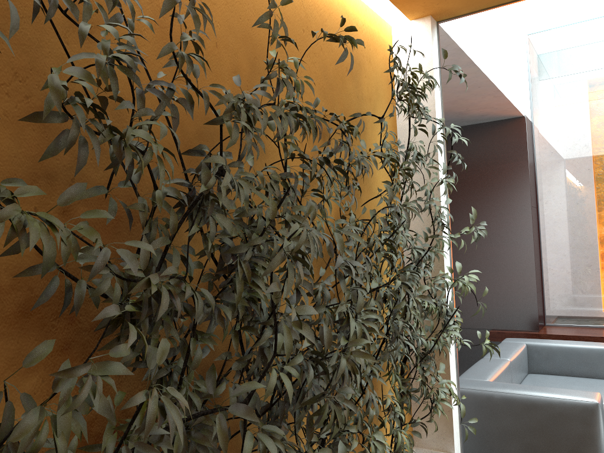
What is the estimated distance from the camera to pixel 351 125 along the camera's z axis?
7.85 feet

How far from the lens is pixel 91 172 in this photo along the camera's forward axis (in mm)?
1390

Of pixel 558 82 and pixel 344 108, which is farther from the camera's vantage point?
pixel 558 82

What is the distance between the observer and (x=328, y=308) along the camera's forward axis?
6.58ft

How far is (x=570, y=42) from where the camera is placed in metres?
6.03

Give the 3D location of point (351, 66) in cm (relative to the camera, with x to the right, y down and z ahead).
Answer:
(19, -60, 197)

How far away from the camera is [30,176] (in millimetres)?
1247

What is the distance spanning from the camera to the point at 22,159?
4.05 feet

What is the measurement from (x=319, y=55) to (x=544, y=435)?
2608 millimetres

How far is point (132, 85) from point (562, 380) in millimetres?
4517

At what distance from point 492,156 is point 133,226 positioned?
5.32m

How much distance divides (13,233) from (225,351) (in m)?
1.02

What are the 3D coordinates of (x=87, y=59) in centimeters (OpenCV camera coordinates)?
(-57, -45, 140)

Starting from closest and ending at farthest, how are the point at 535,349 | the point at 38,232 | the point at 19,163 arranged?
the point at 38,232 → the point at 19,163 → the point at 535,349

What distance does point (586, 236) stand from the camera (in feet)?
19.4

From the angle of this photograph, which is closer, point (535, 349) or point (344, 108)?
point (344, 108)

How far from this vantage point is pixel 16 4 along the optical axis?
49.0 inches

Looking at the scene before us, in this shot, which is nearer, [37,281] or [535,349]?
[37,281]

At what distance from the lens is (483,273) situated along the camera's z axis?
19.9 feet

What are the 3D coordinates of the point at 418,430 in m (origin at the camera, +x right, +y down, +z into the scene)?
(0.70, 1.23, 3.16)

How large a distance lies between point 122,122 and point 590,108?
5915 millimetres

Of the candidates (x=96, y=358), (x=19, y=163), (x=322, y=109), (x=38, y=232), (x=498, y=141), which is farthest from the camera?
(x=498, y=141)

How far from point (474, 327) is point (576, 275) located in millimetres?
1291
